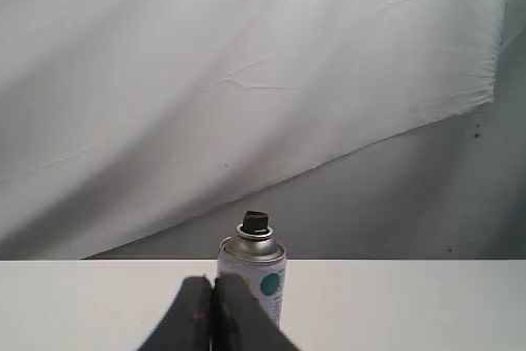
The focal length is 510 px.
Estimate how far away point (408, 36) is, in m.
0.960
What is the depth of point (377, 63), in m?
0.965
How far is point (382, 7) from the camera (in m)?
0.932
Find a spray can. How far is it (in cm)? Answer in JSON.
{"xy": [256, 272], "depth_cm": 41.8}
